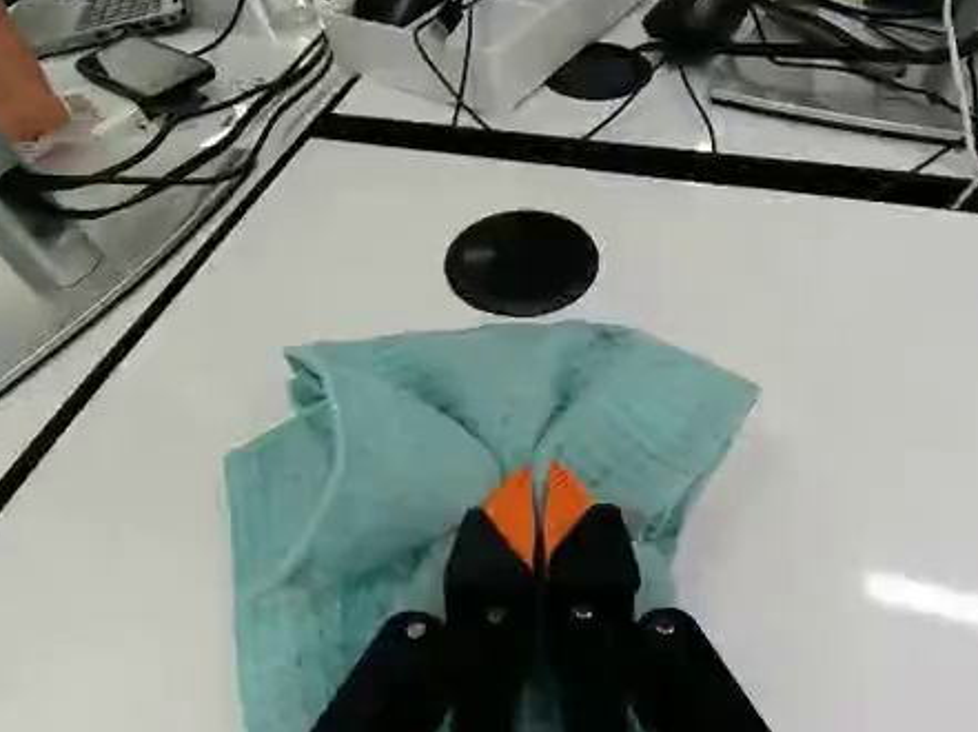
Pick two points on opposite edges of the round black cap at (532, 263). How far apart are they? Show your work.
True size ≈ 8.6 cm
Edges: (444, 263), (597, 263)
Size in pixels = 597 - 444 = 153 px
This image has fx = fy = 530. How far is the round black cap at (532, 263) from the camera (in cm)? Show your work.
Distance from the camera = focal length × true size / size in pixels = 530 × 8.6 / 153 = 29.8 cm
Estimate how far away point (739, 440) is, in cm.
23.4
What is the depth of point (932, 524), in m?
0.21
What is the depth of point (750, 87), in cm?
37.2
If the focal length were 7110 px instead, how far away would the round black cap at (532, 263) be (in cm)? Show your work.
Distance from the camera = focal length × true size / size in pixels = 7110 × 8.6 / 153 = 399.6 cm
